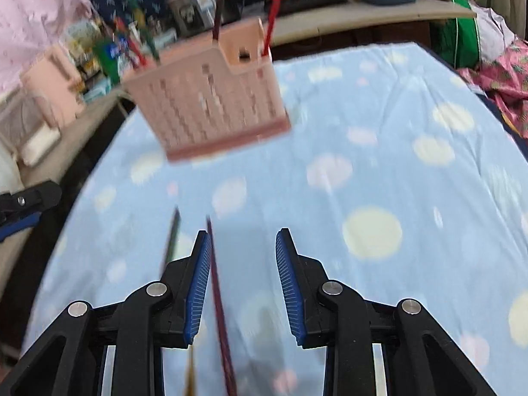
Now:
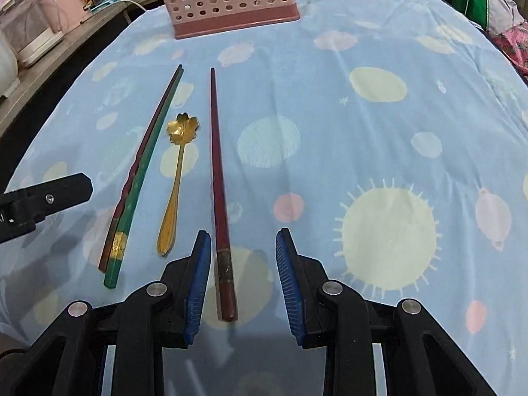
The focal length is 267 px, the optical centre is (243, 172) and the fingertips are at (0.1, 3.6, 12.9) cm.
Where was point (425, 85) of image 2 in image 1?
[421, 222]
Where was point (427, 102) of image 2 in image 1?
[420, 246]
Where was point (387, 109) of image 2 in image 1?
[379, 269]
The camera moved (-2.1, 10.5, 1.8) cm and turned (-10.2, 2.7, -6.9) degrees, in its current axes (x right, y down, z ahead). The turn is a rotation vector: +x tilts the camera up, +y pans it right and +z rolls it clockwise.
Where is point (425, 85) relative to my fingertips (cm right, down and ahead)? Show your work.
Match in image 1: (421, 222)
Lens distortion: too large to triangulate
Depth ≈ 19.0 cm
Right of the camera ≈ 16.4 cm
Down from the camera ≈ -7.9 cm
From the fingertips = (right, down, depth) − fingertips = (16.4, -7.9, 19.0) − (0.1, 3.6, 12.9) = (16.3, -11.5, 6.1) cm
Between the fingers? no
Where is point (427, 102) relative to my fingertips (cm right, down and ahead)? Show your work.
Match in image 1: (420, 246)
Lens distortion: too large to triangulate
Depth ≈ 17.8 cm
Right of the camera ≈ 15.4 cm
Down from the camera ≈ -5.9 cm
From the fingertips = (right, down, depth) − fingertips = (15.4, -5.9, 17.8) − (0.1, 3.6, 12.9) = (15.3, -9.5, 4.9) cm
Between the fingers? no
